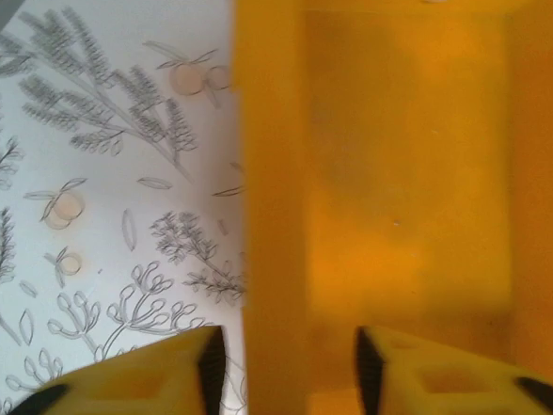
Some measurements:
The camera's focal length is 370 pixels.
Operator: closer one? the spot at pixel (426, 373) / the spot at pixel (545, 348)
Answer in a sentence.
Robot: It looks like the spot at pixel (426, 373) is nearer.
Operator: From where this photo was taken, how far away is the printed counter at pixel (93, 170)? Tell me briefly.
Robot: 128 mm.
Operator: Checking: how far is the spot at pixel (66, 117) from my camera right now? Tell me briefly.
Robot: Roughly 126 mm.
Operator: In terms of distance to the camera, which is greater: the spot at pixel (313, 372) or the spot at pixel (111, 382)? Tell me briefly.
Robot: The spot at pixel (313, 372), by depth.
